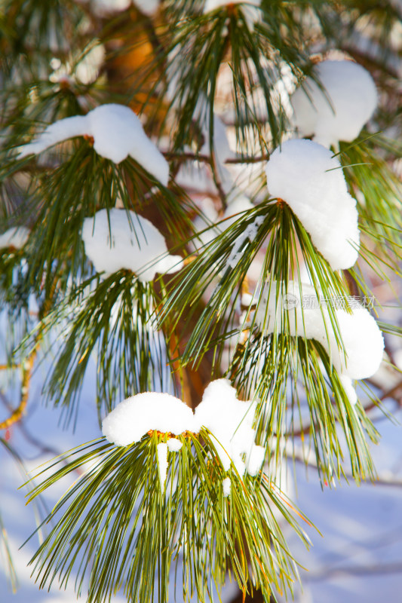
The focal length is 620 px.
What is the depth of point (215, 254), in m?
0.404
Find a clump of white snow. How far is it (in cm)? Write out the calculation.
Location: (183, 420)
Endpoints: (108, 415), (254, 432)
Apparent size = √((254 - 108)² + (432 - 415)²) = 147 px
Actual size ≈ 9.7 cm
Depth = focal length × actual size / apparent size = 620 × 9.7 / 147 = 40.9 cm
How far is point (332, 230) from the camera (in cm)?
38.8
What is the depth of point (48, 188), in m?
0.482
